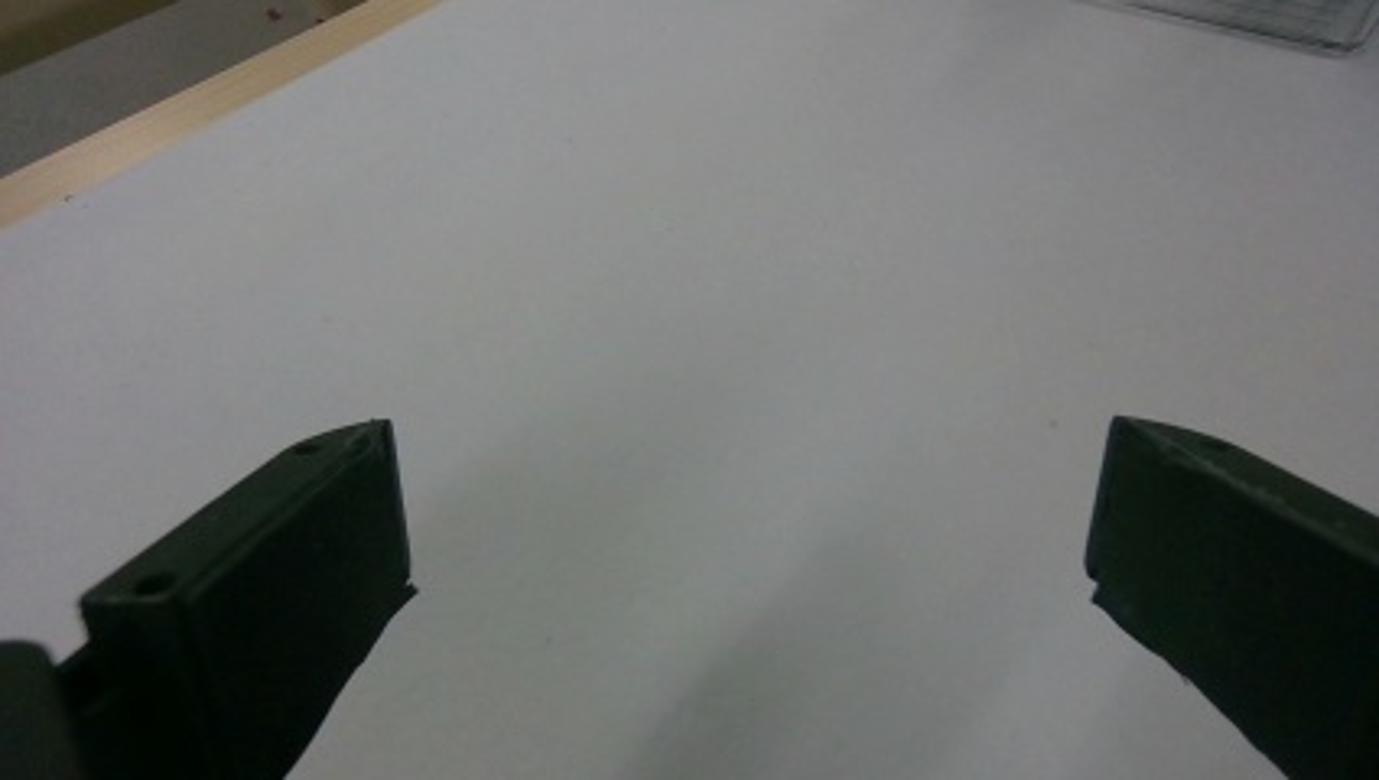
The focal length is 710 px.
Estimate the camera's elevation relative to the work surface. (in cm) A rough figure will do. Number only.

16

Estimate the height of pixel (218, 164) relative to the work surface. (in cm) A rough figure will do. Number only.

0

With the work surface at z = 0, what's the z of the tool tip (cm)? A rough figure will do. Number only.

7

